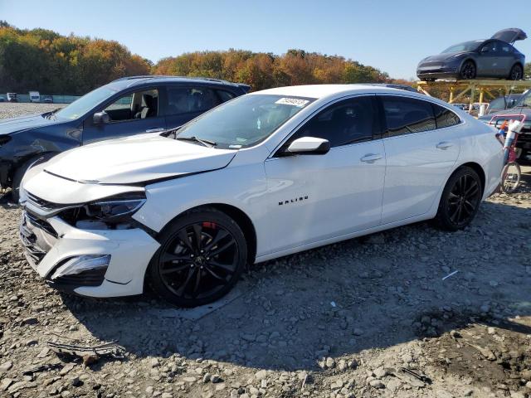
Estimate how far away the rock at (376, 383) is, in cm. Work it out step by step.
Endpoints: (368, 383), (384, 384)
Actual size ≈ 9.7 cm
Apparent size = √((384 - 368)² + (384 - 383)²) = 16 px
Focal length ≈ 430 px
Distance from the camera = focal length · actual size / apparent size = 430 · 9.7 / 16 = 260.7 cm
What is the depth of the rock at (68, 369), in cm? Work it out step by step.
Endpoints: (72, 363), (60, 375)
Actual size ≈ 10.4 cm
Apparent size = √((72 - 60)² + (375 - 363)²) = 17 px
Distance from the camera = focal length · actual size / apparent size = 430 · 10.4 / 17 = 263.1 cm
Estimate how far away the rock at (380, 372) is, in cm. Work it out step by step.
Endpoints: (373, 372), (388, 372)
Actual size ≈ 9.8 cm
Apparent size = 388 - 373 = 15 px
Distance from the camera = focal length · actual size / apparent size = 430 · 9.8 / 15 = 280.9 cm
